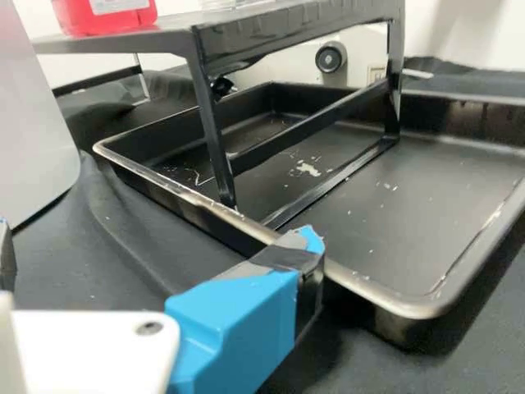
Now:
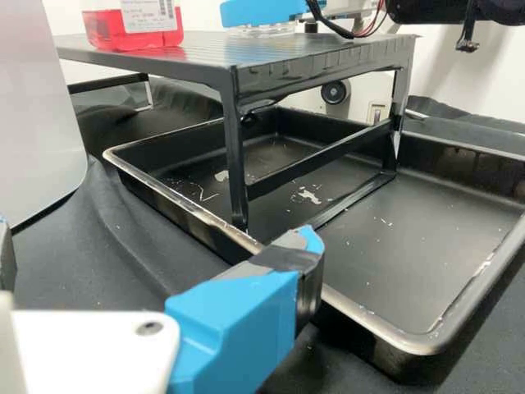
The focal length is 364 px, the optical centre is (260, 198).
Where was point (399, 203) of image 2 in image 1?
[404, 167]
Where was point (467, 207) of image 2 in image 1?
[478, 162]
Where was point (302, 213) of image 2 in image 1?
[300, 186]
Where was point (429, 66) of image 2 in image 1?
[430, 23]
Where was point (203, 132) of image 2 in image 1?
[195, 116]
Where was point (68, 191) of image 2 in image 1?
[63, 189]
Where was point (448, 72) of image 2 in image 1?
[450, 26]
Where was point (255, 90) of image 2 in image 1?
[223, 52]
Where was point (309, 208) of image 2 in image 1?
[308, 181]
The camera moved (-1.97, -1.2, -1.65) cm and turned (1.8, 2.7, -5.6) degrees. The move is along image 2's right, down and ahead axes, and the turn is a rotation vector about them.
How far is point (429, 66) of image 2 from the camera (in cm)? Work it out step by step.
Same point in image 1: (430, 23)
Lens distortion: small
Without the rotation = (430, 23) rotated by (-1.8, -2.7, 5.6) degrees = (422, 56)
Disparity in y = 56 - 66 = -10 px
Pixels from centre = 56 - 198 = -142 px
Depth = (focal length * move down - pixels from centre * move ahead) / disparity = (364 * (-1.2) - (-142) * (-1.65)) / (-10) = (-436.8 - 234.3) / (-10) = -671.1 / (-10) = 67.1 cm
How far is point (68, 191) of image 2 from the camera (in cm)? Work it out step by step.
Same point in image 1: (63, 189)
Lens distortion: small
Without the rotation = (63, 189) rotated by (-1.8, -2.7, 5.6) degrees = (42, 180)
Disparity in x = 42 - 68 = -26 px
Pixels from centre = 42 - 260 = -218 px
Depth = (focal length * move right - pixels from centre * move ahead) / disparity = (364 * (-1.97) - (-218) * (-1.65)) / (-26) = (-717.08 - 359.7) / (-26) = -1076.78 / (-26) = 41.4 cm
